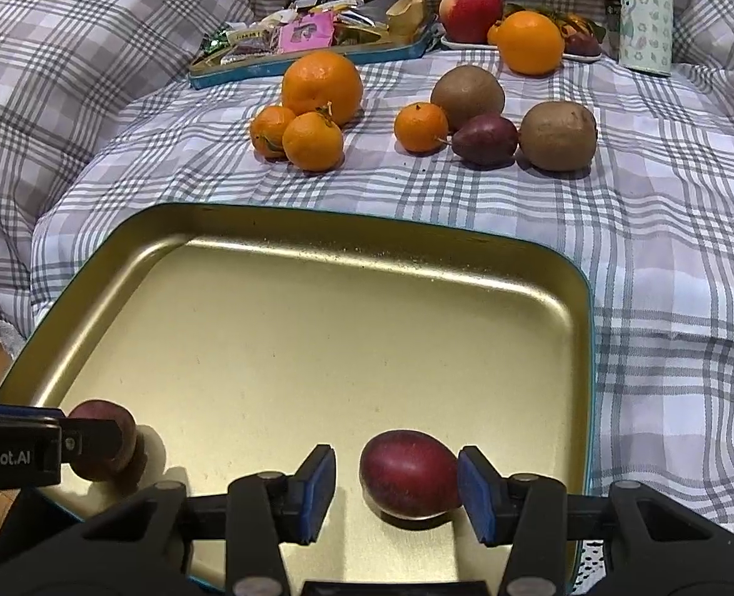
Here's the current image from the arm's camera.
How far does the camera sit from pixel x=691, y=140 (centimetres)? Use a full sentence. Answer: Pixel x=691, y=140 is at a depth of 30.7 cm.
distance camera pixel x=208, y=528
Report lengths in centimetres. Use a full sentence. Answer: Looking through the camera, pixel x=208, y=528 is about 8.5 cm away.
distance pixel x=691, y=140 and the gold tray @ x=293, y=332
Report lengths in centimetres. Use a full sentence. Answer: The vector from pixel x=691, y=140 to the gold tray @ x=293, y=332 has a length of 35.2 cm.
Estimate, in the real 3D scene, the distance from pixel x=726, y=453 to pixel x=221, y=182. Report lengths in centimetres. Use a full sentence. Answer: The direct distance between pixel x=726, y=453 and pixel x=221, y=182 works out to 39.0 cm.
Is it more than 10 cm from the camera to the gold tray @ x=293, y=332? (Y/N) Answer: Y
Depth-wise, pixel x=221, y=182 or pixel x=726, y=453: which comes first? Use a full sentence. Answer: Of pixel x=221, y=182 and pixel x=726, y=453, the camera is closer to pixel x=726, y=453.
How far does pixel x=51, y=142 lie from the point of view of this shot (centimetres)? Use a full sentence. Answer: Relative to the camera, pixel x=51, y=142 sits at a depth of 42.8 cm.
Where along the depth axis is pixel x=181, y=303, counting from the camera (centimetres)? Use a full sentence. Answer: The z-distance from the camera to pixel x=181, y=303 is 28.4 cm.
